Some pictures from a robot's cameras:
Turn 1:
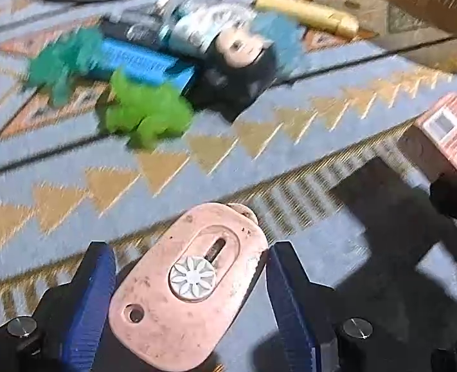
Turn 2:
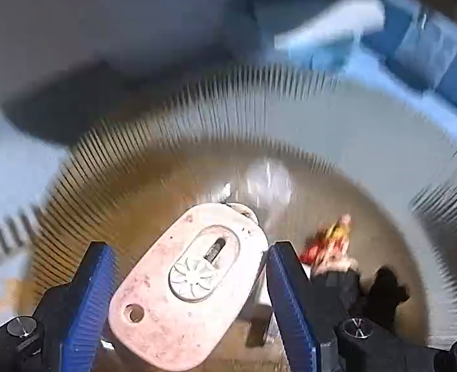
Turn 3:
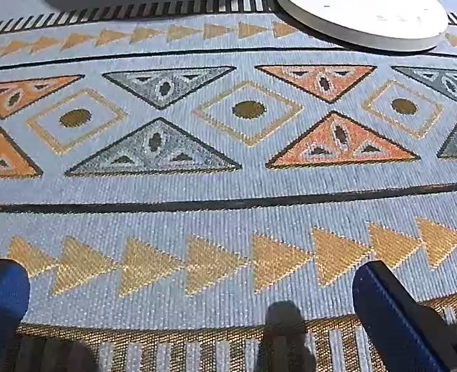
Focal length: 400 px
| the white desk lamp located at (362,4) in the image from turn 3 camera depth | 29 cm |
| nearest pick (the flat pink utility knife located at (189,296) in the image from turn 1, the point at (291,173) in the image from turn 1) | the flat pink utility knife located at (189,296) in the image from turn 1 |
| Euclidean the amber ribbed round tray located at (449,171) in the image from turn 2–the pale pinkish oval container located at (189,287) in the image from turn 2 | 21 cm |
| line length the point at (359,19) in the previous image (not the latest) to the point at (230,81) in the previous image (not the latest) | 19 cm |
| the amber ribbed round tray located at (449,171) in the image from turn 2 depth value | 25 cm |
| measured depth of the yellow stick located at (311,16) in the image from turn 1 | 27 cm |
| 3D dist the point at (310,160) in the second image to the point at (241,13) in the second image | 17 cm |
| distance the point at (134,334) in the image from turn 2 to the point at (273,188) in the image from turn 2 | 16 cm |
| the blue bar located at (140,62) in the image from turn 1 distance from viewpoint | 21 cm |
